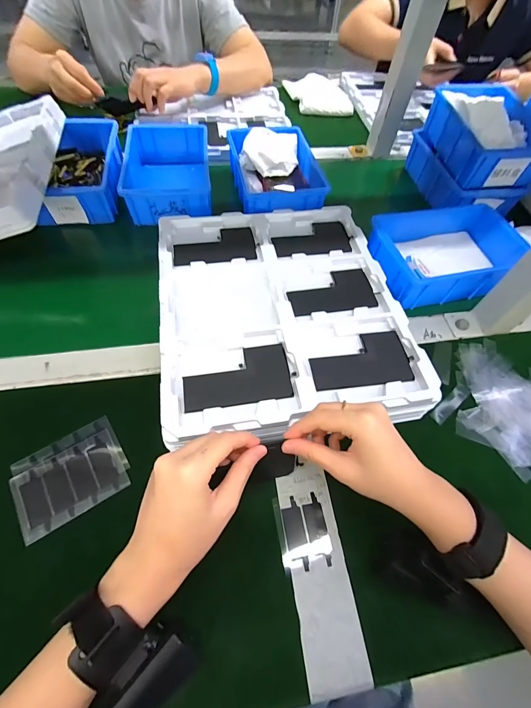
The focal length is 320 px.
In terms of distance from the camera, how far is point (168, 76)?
0.602 m

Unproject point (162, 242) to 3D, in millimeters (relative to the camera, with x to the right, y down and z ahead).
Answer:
(-131, -142, 409)

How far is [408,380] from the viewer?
0.334m

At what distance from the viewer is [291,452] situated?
268 mm

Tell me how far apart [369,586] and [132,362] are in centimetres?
32.3

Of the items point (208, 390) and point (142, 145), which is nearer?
point (208, 390)

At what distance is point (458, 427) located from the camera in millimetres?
358

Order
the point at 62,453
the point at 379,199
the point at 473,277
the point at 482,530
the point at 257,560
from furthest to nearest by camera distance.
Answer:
the point at 379,199 → the point at 473,277 → the point at 62,453 → the point at 257,560 → the point at 482,530

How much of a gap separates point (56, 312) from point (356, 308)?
1.543ft

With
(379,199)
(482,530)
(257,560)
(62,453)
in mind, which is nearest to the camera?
(482,530)

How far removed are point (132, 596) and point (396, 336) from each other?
0.336m

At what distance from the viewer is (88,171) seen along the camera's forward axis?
1.823ft

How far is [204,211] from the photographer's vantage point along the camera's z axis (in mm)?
496

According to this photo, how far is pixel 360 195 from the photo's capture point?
71.4 centimetres

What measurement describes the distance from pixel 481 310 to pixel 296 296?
9.89 inches

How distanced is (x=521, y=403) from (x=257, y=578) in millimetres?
349

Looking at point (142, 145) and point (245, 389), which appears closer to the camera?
point (245, 389)

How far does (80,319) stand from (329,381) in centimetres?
44.1

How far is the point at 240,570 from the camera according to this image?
0.276 meters

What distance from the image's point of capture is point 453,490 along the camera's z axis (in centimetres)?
26.3

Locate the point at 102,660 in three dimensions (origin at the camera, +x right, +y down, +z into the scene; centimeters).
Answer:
(-10.0, 18.8, 19.5)

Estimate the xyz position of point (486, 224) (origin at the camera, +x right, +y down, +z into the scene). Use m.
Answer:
(0.328, -0.192, 0.479)

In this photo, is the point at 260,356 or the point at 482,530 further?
the point at 260,356
